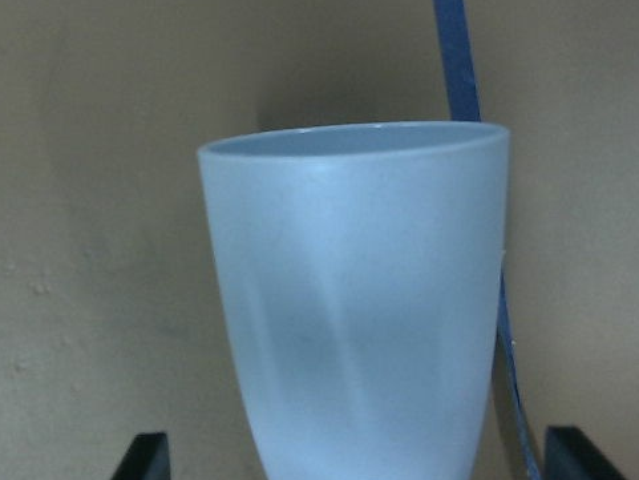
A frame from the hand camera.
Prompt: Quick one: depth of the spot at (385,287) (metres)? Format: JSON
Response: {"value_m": 0.135}

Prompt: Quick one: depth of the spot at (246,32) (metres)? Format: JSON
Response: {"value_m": 0.192}

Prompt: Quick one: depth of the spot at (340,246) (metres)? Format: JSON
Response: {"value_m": 0.132}

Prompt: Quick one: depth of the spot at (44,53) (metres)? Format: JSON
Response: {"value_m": 0.185}

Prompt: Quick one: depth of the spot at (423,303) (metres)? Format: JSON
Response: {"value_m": 0.139}

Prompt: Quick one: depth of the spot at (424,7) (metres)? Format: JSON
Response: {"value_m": 0.198}

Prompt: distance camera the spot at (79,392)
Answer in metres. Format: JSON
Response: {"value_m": 0.203}

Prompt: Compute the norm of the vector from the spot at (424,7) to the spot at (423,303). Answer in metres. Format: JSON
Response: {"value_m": 0.108}

